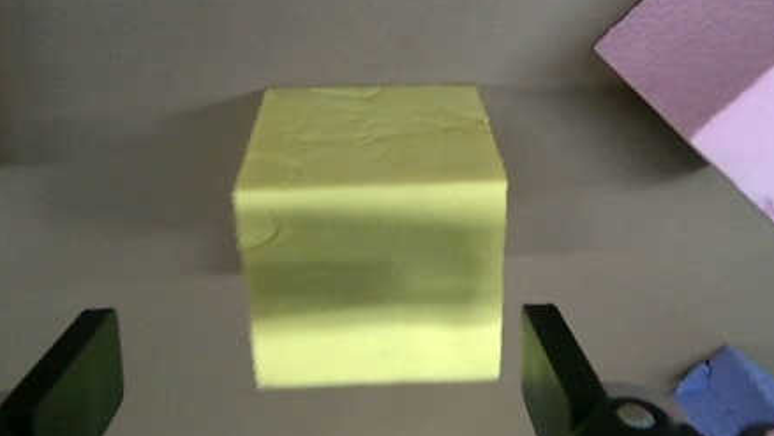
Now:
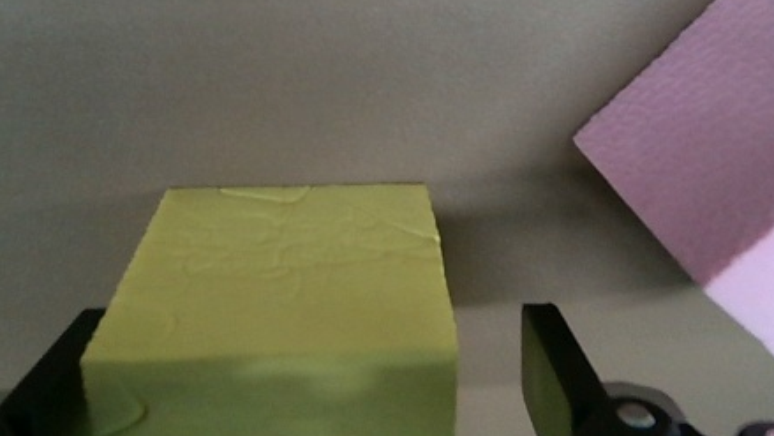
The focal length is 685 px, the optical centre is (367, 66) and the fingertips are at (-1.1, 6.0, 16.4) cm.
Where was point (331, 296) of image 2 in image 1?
[411, 154]
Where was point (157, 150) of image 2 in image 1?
[259, 58]
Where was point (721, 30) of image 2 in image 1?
out of view
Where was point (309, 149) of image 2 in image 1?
[379, 57]
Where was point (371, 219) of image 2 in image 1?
[433, 107]
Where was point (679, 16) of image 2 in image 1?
out of view
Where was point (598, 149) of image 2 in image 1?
[614, 52]
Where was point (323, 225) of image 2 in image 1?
[396, 111]
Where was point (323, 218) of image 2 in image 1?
[395, 106]
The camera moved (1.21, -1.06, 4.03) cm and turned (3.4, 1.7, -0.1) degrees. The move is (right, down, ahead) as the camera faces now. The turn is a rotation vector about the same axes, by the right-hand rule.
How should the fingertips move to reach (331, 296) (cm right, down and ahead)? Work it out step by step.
In image 1: (411, 154)
Lens distortion: small
Corrected for the turn = (411, 154) rotated by (-3.4, -1.7, 0.1) degrees = (391, 196)
Disparity in y = 196 - 296 = -100 px
Pixels from centre = 196 - 66 = 130 px
Depth = (focal length * move down - pixels from centre * move ahead) / disparity = (685 * (-1.06) - 130 * 4.03) / (-100) = (-726.1 - 523.9) / (-100) = -1250 / (-100) = 12.5 cm
Right of the camera = (x - centre x) * depth / focal length = (331 - 367) * 12.5 / 685 = -0.7 cm
Down from the camera = (y - centre y) * depth / focal length = (296 - 66) * 12.5 / 685 = 4.2 cm
From the fingertips = (right, down, depth) - fingertips = (-0.7, 4.2, 12.5) - (-1.1, 6.0, 16.4) = (0.4, -1.8, -3.9) cm
Would closing now pinch that exact spot? no
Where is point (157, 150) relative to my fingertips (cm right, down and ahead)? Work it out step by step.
In image 1: (259, 58)
Lens distortion: small
Corrected for the turn = (259, 58) rotated by (-3.4, -1.7, 0.1) degrees = (238, 99)
Disparity in x = 238 - 157 = 81 px
Pixels from centre = 238 - 367 = -129 px
Depth = (focal length * move right - pixels from centre * move ahead) / disparity = (685 * 1.21 - (-129) * 4.03) / 81 = (828.85 - (-519.87)) / 81 = 1348.72 / 81 = 16.7 cm
Right of the camera = (x - centre x) * depth / focal length = (157 - 367) * 16.7 / 685 = -5.1 cm
Down from the camera = (y - centre y) * depth / focal length = (150 - 66) * 16.7 / 685 = 2.0 cm
From the fingertips = (right, down, depth) - fingertips = (-5.1, 2.0, 16.7) - (-1.1, 6.0, 16.4) = (-4.0, -4.0, 0.3) cm
Would closing now pinch that exact spot? no
